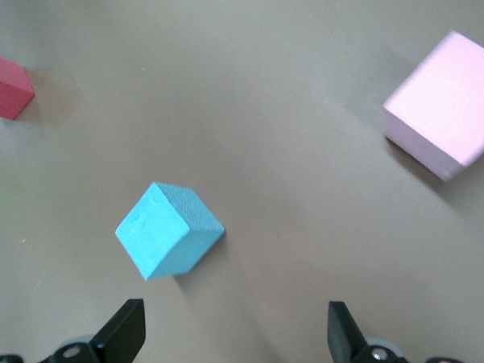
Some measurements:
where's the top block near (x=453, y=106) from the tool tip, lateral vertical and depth Right: 13.1 centimetres, up: 11.0 centimetres and forward: 3.8 centimetres.
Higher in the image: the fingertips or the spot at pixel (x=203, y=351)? The fingertips.
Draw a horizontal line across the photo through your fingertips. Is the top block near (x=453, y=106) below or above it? Above.
